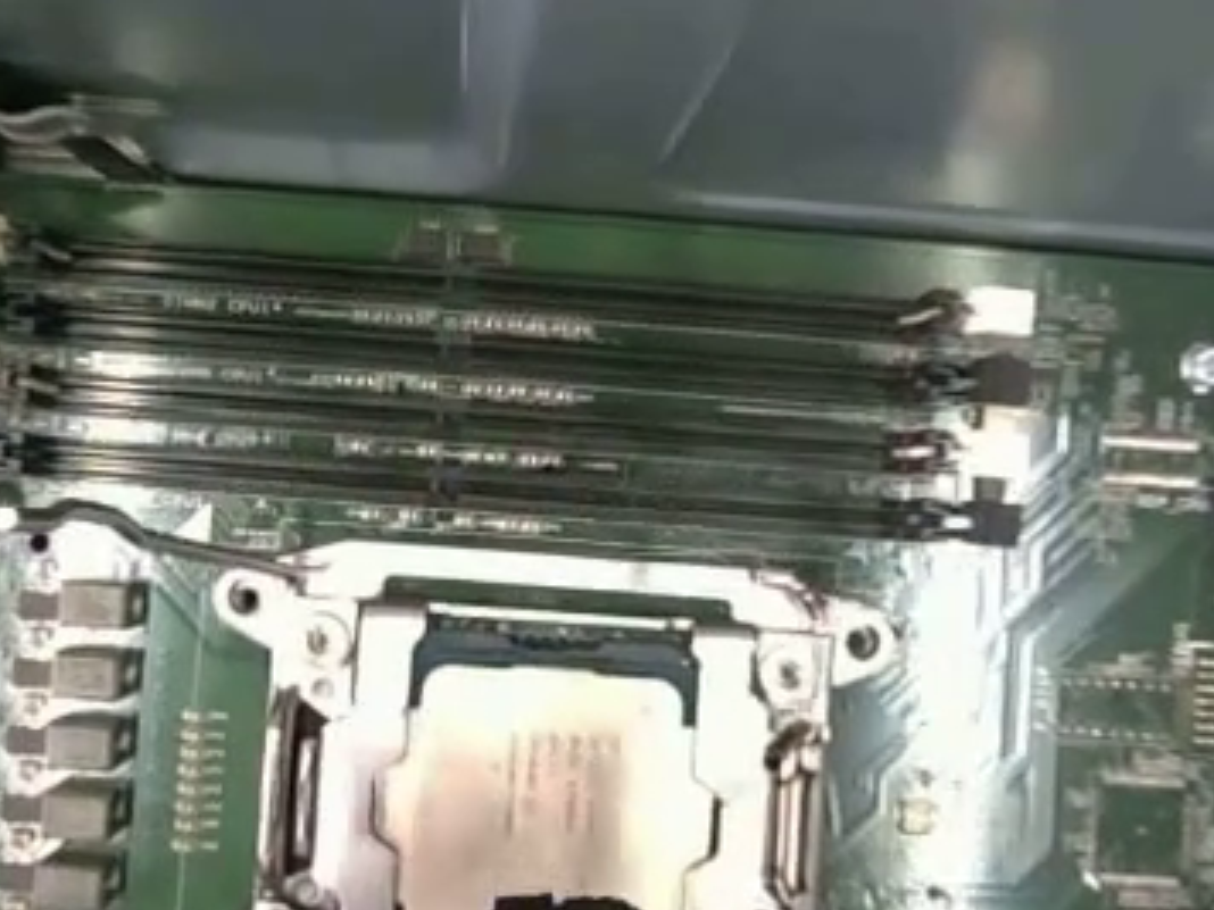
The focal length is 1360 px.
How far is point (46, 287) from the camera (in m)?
0.20
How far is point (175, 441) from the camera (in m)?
0.21
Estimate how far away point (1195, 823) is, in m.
0.21
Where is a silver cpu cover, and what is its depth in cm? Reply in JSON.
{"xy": [502, 724], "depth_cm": 19.7}
